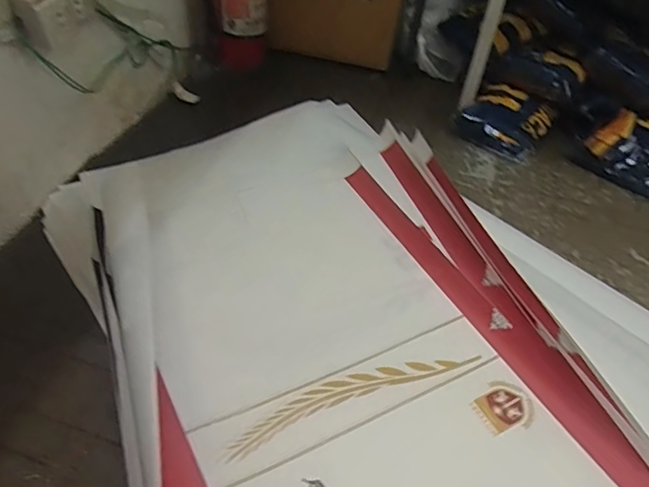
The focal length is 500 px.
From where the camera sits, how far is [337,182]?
995mm

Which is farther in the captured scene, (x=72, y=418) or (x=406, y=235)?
(x=406, y=235)

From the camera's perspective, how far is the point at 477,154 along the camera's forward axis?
1.139m

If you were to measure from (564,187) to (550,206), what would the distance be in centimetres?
7.9

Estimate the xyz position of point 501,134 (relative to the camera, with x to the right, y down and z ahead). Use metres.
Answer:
(0.405, -0.249, 1.156)

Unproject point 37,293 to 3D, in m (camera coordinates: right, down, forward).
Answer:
(-0.480, 0.083, 0.812)

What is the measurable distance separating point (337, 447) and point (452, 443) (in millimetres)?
154

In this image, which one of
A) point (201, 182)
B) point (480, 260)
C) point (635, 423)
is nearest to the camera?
point (635, 423)

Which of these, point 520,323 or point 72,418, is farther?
point 520,323

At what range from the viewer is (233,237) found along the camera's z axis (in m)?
0.854

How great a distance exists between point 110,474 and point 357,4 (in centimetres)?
115.3

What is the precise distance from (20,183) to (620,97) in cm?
125.3

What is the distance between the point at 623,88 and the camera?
111.8cm

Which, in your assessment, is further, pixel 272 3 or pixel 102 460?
pixel 272 3

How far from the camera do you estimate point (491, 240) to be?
88.4cm

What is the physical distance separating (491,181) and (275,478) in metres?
0.769

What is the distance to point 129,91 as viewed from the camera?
3.612ft

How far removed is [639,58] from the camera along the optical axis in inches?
44.49

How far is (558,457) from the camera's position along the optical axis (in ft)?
2.158

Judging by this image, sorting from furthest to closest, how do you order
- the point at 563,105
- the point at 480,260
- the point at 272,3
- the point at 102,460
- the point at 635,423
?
1. the point at 272,3
2. the point at 563,105
3. the point at 480,260
4. the point at 635,423
5. the point at 102,460

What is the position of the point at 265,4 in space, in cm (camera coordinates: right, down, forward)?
(-15.0, -60.2, 124.9)

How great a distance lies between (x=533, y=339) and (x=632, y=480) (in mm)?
210

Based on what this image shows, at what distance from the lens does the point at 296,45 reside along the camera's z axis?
1.325m
